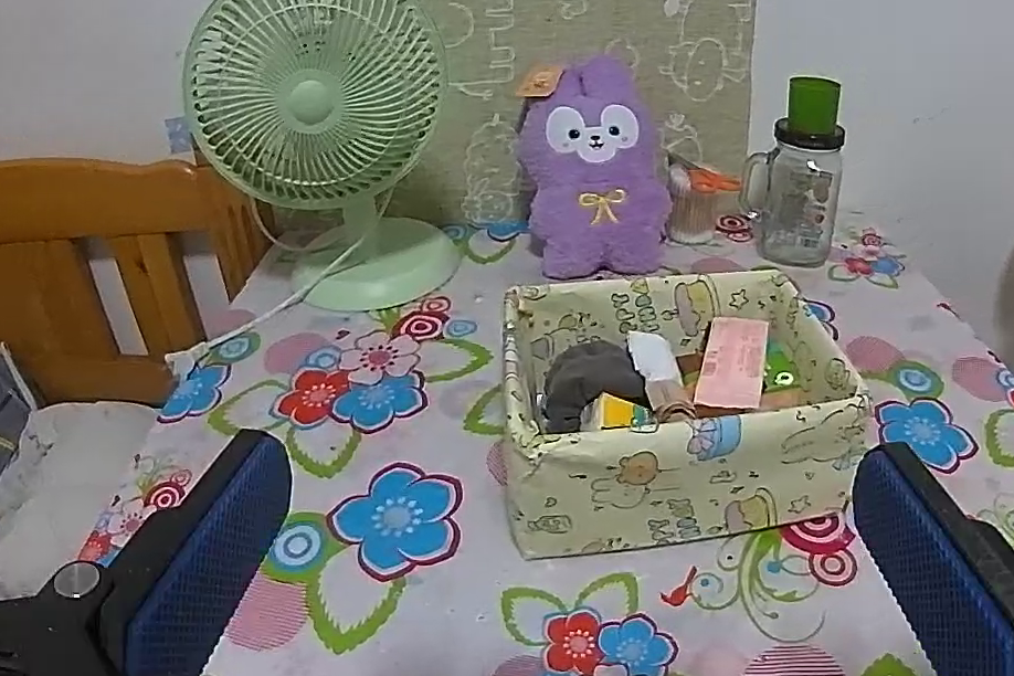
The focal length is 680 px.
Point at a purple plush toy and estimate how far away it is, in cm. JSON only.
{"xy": [600, 210], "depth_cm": 64.2}
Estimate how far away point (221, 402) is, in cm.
48.4
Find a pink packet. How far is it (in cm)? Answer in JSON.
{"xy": [728, 379], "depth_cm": 39.7}
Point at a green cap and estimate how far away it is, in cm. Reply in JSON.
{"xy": [814, 101], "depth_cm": 61.2}
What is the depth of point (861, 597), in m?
0.321
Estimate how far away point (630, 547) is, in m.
0.360
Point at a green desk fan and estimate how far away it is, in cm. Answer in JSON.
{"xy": [317, 75], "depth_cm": 47.5}
